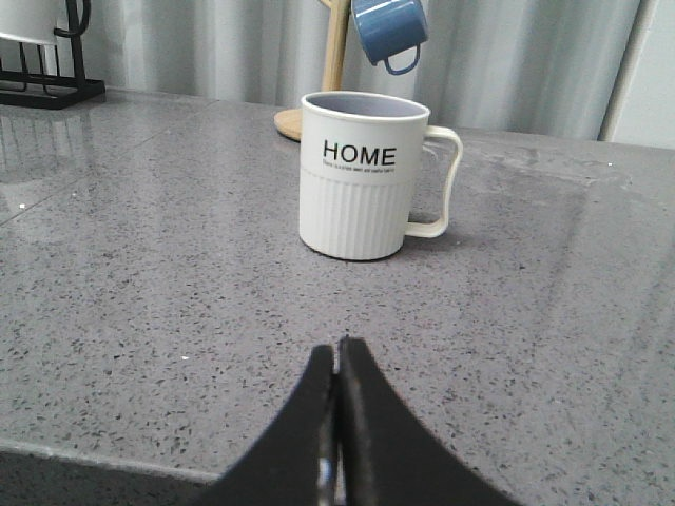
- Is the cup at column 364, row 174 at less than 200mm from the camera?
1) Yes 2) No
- 2
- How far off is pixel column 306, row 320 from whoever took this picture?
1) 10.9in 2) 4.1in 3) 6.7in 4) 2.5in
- 1
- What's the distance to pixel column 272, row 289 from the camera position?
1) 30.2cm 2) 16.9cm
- 1
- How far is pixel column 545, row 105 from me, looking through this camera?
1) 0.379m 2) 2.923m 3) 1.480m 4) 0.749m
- 4
